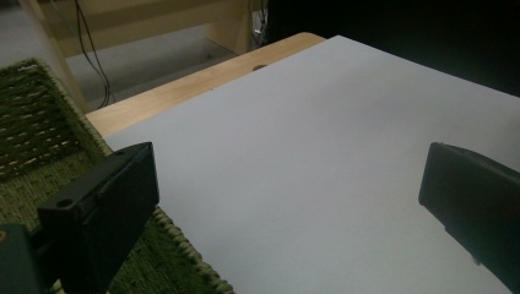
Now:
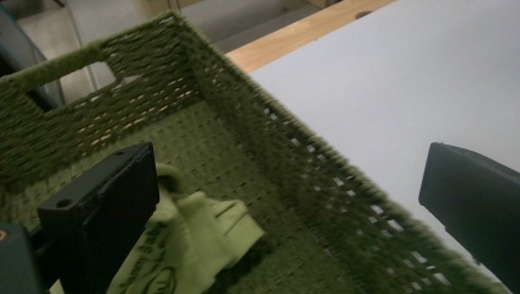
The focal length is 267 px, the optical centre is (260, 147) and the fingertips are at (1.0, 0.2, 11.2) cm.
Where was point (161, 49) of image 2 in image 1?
[22, 97]
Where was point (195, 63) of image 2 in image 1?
[66, 112]
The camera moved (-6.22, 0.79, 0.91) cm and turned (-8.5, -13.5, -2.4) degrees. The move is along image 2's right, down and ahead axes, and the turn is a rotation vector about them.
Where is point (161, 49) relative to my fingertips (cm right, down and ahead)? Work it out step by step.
Match in image 1: (22, 97)
Lens distortion: small
Without the rotation = (22, 97) rotated by (8.5, 13.5, 2.4) degrees = (113, 58)
Disparity in x = 113 - 161 = -48 px
Pixels from centre = 113 - 260 = -147 px
Depth = (focal length * move right - pixels from centre * move ahead) / disparity = (267 * (-6.22) - (-147) * 0.91) / (-48) = (-1660.74 - (-133.77)) / (-48) = -1526.97 / (-48) = 31.8 cm
Right of the camera = (x - centre x) * depth / focal length = (161 - 260) * 31.8 / 267 = -11.8 cm
Down from the camera = (y - centre y) * depth / focal length = (49 - 147) * 31.8 / 267 = -11.7 cm
From the fingertips = (right, down, depth) - fingertips = (-11.8, -11.7, 31.8) - (1.0, 0.2, 11.2) = (-12.8, -11.9, 20.6) cm
If I closed now, would that point be between the fingertips? no
